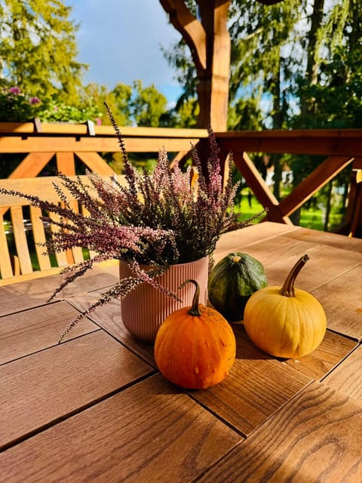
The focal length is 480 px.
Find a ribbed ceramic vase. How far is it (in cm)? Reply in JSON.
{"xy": [158, 303], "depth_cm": 64.2}
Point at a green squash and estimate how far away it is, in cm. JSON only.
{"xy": [234, 284], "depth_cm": 72.4}
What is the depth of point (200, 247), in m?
0.658
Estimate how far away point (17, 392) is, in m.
0.576
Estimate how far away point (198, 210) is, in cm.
63.3
